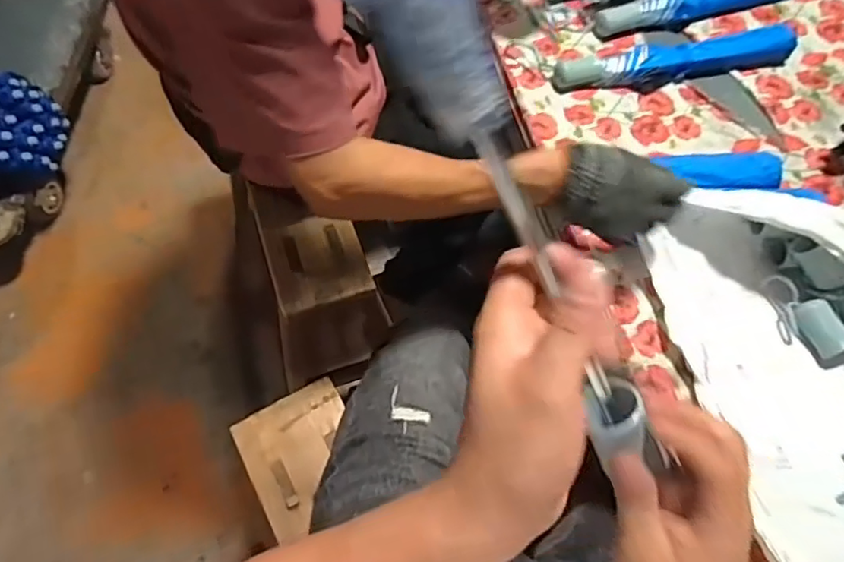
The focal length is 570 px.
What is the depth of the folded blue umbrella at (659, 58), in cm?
81.0
